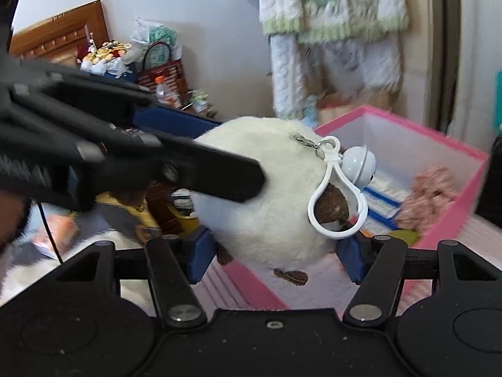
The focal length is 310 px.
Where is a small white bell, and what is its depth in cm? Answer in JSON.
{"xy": [359, 162], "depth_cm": 12.5}
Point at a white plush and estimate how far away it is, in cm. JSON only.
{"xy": [268, 230], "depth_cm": 11.8}
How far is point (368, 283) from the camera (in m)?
0.069
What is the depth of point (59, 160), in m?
0.068
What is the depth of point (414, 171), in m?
0.405
